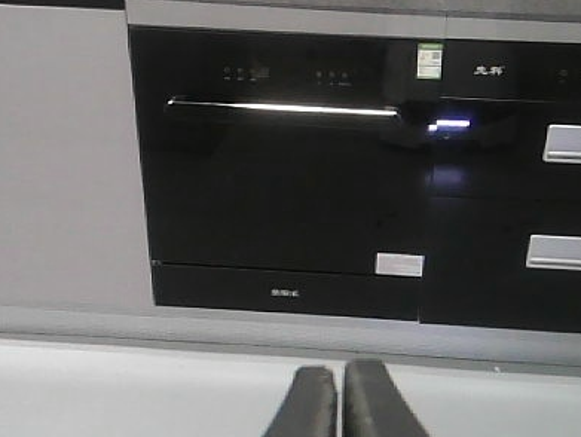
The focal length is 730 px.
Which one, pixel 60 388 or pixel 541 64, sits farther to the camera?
pixel 60 388

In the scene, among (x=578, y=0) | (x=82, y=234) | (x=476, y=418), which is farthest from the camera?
(x=82, y=234)

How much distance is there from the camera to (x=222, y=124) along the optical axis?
143.1 centimetres

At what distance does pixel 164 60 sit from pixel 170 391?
665 mm

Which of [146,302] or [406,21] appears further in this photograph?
[146,302]

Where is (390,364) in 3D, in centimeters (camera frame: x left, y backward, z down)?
(-22.0, -162.5, 32.5)

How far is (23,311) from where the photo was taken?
1682 millimetres

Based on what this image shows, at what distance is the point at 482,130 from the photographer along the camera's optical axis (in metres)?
1.383

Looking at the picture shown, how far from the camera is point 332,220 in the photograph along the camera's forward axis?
1497mm

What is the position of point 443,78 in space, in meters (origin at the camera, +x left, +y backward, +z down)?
(-0.281, -1.349, -0.258)

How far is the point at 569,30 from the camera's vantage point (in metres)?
1.283

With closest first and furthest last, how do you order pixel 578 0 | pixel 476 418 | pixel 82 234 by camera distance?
pixel 578 0 < pixel 476 418 < pixel 82 234

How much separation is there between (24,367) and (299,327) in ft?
1.927

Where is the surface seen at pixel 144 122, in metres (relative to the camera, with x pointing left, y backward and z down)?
(0.279, -1.448, -0.184)

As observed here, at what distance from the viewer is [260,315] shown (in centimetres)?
162.3

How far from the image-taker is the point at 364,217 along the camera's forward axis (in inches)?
58.58

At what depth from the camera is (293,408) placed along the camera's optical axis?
0.103 meters

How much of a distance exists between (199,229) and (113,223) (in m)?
0.178

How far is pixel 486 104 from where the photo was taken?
136.0 cm

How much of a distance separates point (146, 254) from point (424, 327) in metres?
0.615

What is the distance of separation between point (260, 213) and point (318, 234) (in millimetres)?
126

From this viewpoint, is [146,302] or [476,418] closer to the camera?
[476,418]

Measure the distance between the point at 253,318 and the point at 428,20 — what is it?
0.734 m
